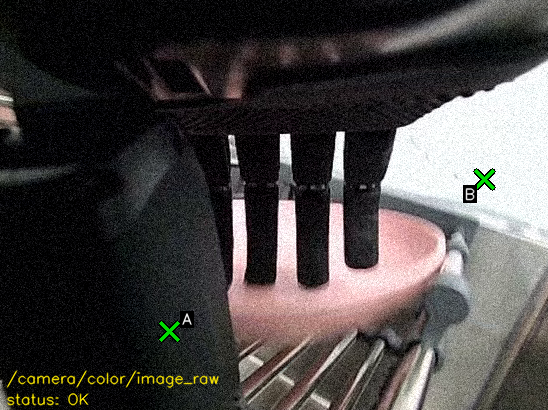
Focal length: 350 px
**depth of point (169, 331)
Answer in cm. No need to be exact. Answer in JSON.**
{"estimate_cm": 5}

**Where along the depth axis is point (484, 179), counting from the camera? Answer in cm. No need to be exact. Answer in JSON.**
{"estimate_cm": 39}

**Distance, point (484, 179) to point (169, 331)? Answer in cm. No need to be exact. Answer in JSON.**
{"estimate_cm": 43}

